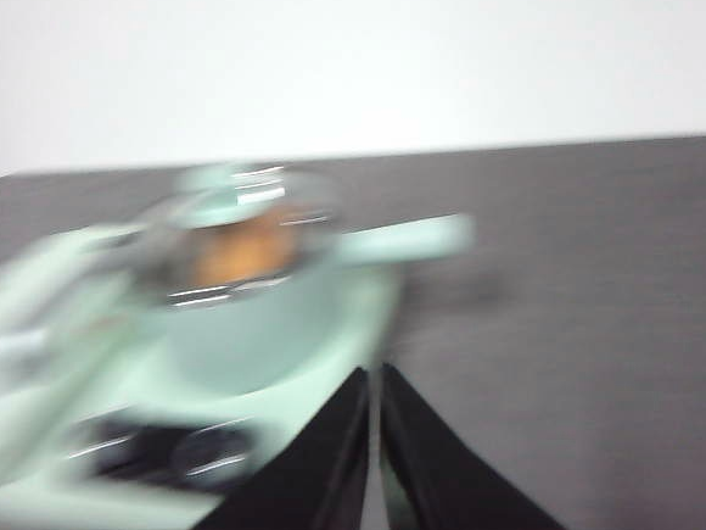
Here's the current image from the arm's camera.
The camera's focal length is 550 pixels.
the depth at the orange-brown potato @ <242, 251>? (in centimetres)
About 38.4 cm from the camera.
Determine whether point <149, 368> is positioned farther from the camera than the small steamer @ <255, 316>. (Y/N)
Y
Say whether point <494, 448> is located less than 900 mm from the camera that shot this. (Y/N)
Y
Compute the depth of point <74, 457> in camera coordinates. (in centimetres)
It's roughly 36.8 cm from the lens.
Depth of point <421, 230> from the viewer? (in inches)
The depth is 15.4 in.
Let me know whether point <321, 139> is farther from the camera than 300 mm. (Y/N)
Y
